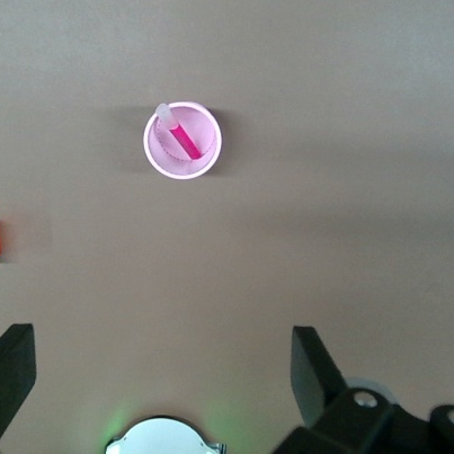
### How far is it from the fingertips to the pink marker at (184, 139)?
16.0 inches

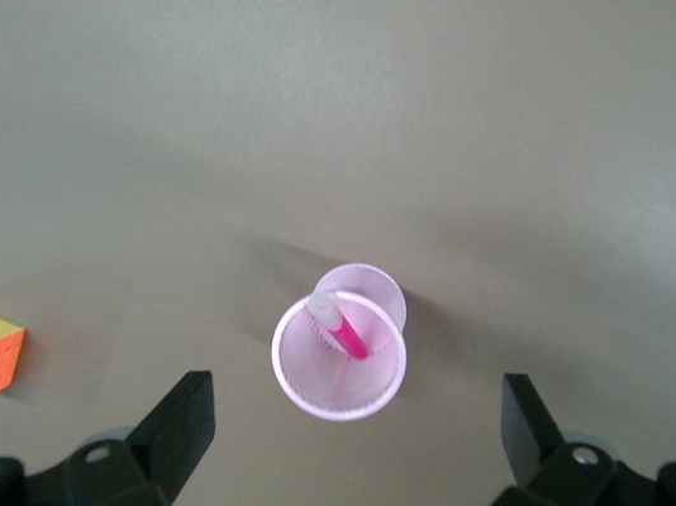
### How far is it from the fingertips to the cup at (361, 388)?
7.9 inches

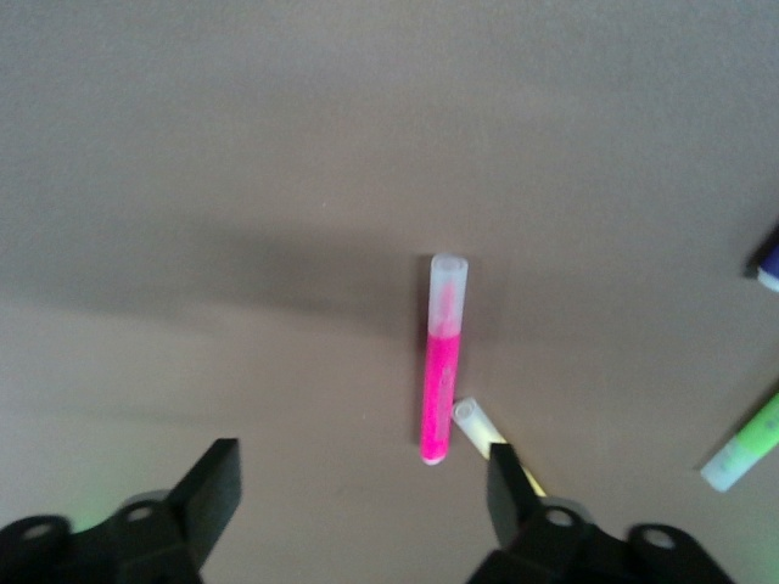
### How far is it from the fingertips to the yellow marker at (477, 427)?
4.6 inches

